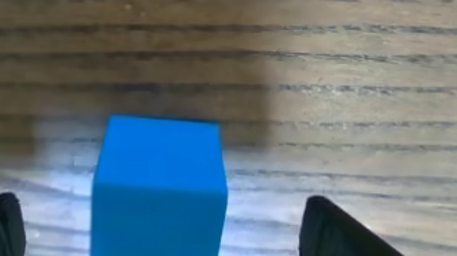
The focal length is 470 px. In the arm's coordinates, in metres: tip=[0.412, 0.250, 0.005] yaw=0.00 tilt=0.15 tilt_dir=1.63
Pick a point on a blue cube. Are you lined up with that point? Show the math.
Blue cube: at (158, 199)
Where the gripper would land: (164, 218)
Offset right in the image: about -0.001 m
Offset up in the image: about 0.009 m
Image right, in the arm's axes = (cos(yaw), sin(yaw)) = (cos(0.00), sin(0.00)) = (1.000, 0.000)
Image up, in the arm's axes = (-sin(yaw), cos(yaw)) = (0.000, 1.000)
Move = offset right * image right + offset up * image up = -0.001 * (1.000, 0.000) + 0.009 * (0.000, 1.000) = (-0.001, 0.009) m
Goal = tip + move = (0.412, 0.250) + (-0.001, 0.009) = (0.411, 0.259) m
Distance to move = sqrt((-0.001)^2 + 0.009^2) = 0.009 m
Lined up (within 0.02 m)? 0.009 < 0.02, so yes
